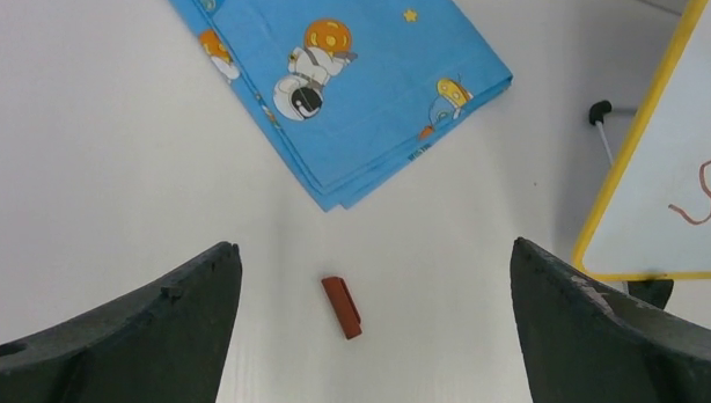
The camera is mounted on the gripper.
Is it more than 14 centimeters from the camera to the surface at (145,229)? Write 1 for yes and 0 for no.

1

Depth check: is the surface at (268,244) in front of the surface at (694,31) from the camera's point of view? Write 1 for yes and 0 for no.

0

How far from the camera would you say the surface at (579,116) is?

Roughly 39.6 centimeters from the viewpoint.

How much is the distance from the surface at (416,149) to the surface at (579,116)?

That's roughly 14.4 centimeters.

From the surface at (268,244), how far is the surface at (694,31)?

It comes to 26.7 centimeters.

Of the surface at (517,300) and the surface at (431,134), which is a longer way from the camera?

I'd go with the surface at (431,134).

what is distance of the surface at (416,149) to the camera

Maybe 36.7 centimeters.

